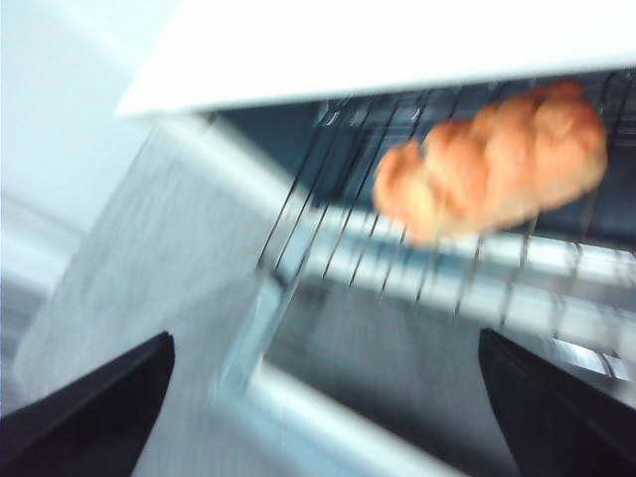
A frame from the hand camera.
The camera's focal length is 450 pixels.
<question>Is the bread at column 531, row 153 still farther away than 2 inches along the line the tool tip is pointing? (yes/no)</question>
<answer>Yes</answer>
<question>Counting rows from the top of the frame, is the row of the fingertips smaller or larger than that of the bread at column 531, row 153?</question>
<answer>The row number is larger for the fingertips.</answer>
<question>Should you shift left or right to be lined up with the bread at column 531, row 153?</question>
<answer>Right for the bread at column 531, row 153.</answer>
